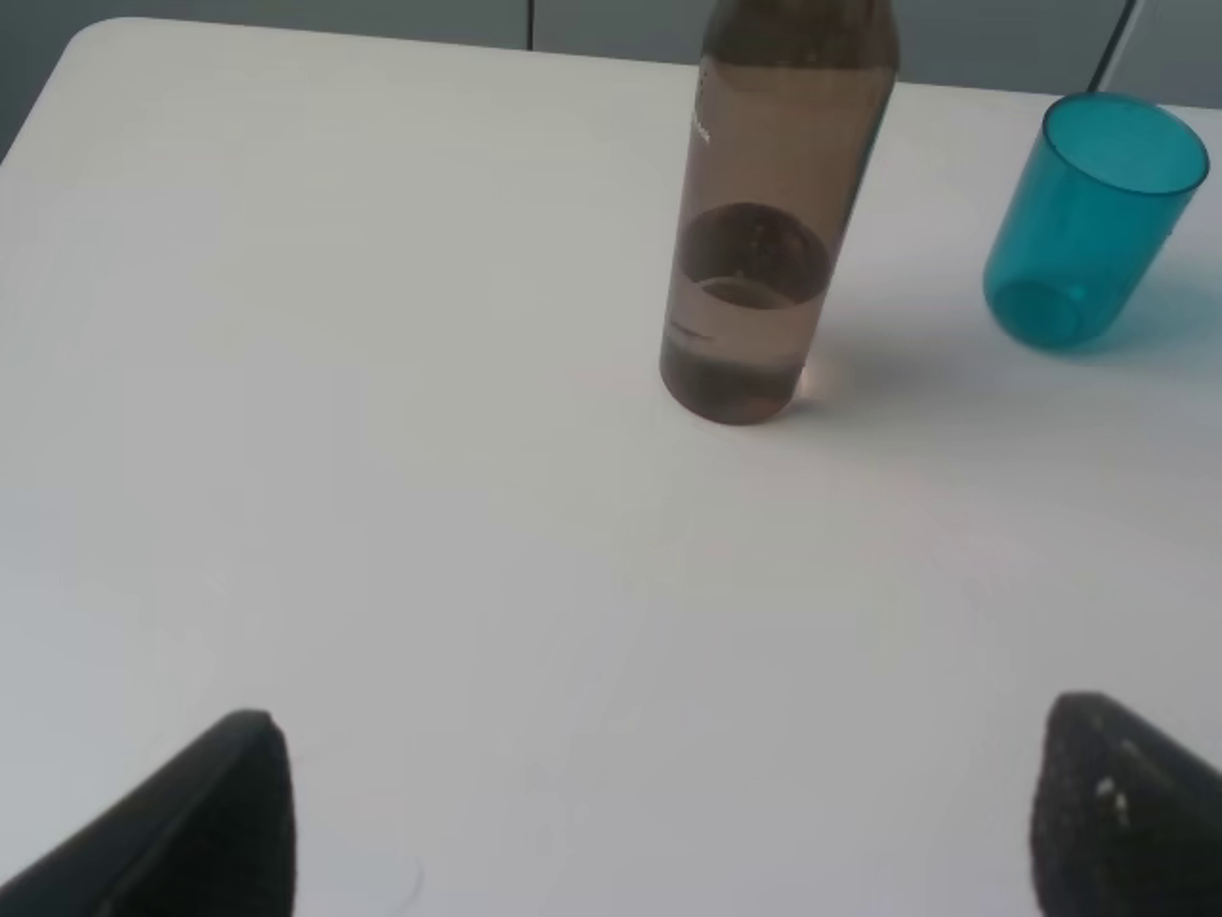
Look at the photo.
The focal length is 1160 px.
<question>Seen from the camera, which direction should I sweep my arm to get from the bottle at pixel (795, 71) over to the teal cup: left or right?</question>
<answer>right</answer>
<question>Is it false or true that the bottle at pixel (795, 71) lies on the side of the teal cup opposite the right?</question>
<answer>true</answer>
